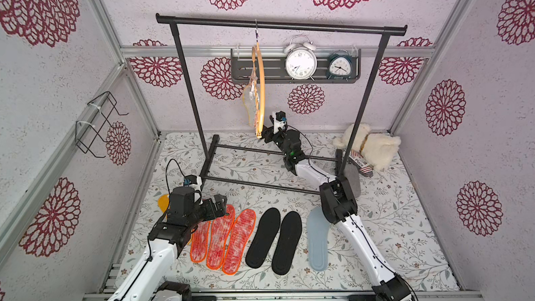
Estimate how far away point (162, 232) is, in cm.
59.2
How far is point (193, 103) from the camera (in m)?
0.86
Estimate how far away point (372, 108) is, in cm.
118.8
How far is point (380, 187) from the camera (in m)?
1.04
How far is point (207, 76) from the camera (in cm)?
104.7
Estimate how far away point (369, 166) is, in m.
1.06
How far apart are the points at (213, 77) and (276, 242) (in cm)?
70.6
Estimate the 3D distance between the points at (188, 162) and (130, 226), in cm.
33.9
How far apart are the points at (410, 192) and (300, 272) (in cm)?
57.1
